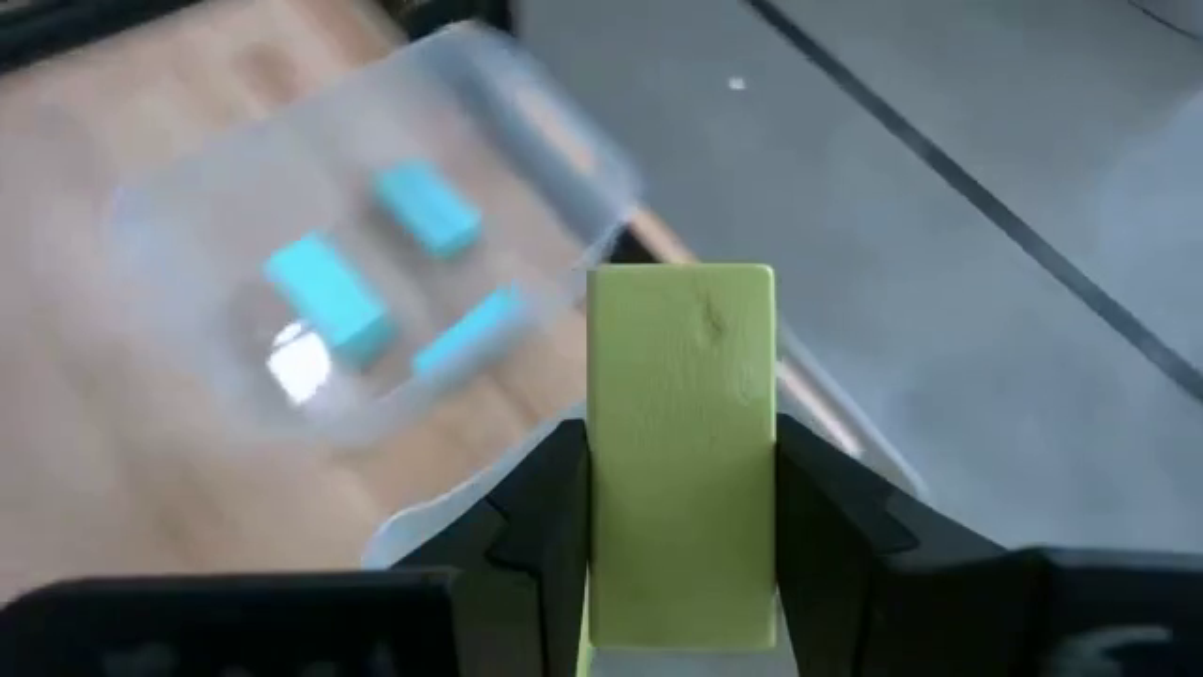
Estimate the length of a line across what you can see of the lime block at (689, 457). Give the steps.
Actual size ≈ 2.8 cm
Edge pixels: (591, 457), (775, 457)
Size in pixels = 775 - 591 = 184 px
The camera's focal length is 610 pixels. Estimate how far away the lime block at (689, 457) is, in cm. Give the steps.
Depth = focal length * actual size / size in pixels = 610 * 2.8 / 184 = 9.3 cm
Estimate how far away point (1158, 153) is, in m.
1.78
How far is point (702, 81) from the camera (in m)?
1.62
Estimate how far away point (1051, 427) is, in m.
1.33
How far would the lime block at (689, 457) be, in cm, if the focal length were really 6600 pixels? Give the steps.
Depth = focal length * actual size / size in pixels = 6600 * 2.8 / 184 = 100.4 cm
